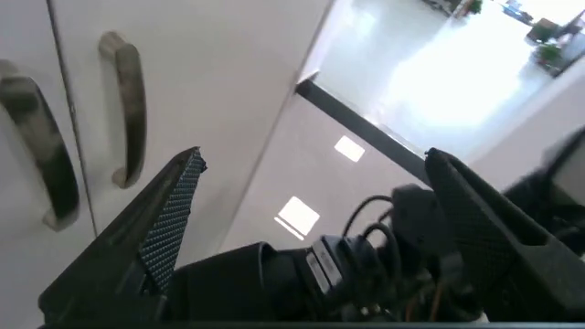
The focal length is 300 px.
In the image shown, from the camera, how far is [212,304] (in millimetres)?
259

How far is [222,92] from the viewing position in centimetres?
26.0

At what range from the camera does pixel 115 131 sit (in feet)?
0.573

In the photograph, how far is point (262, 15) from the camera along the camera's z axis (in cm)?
24.5

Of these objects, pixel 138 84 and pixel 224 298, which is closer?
pixel 138 84

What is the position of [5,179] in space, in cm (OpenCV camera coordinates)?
(-12.8, 0.5, 13.2)

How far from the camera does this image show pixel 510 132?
1.263 meters

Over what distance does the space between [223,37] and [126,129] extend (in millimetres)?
103

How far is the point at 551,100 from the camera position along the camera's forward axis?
1.152m

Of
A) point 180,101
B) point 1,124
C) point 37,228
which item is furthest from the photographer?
point 180,101

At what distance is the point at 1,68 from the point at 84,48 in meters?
0.032

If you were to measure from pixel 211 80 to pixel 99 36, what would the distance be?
0.109 metres

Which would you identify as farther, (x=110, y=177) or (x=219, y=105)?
(x=219, y=105)

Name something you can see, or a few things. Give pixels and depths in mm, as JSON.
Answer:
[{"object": "handles", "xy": [134, 110], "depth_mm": 148}]

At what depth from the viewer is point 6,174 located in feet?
0.428

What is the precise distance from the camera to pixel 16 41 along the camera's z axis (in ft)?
0.339

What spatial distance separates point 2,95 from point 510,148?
5.159 ft

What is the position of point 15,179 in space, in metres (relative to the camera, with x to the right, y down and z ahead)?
(-0.127, 0.005, 0.135)
